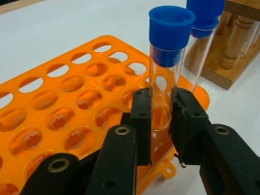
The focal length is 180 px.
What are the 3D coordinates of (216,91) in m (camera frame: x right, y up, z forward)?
(0.095, 0.007, 0.185)

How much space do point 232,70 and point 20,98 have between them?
0.20 m

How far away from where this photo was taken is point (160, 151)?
9.2 centimetres

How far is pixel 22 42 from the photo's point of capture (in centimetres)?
26.5

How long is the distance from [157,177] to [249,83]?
150 mm

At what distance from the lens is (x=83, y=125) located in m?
0.11

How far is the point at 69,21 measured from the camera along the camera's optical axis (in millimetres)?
299

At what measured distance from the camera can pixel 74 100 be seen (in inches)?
4.98

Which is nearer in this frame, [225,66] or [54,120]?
[54,120]

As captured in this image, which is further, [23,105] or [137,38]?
[137,38]

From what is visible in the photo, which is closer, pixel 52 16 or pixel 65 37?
pixel 65 37

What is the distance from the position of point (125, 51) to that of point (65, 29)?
16.9 centimetres

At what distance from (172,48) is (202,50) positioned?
26 millimetres

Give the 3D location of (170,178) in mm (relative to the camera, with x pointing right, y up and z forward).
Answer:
(32, -63, 132)

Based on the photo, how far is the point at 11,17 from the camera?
0.32m

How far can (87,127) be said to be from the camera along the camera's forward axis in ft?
0.37

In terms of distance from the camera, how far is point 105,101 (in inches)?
4.95
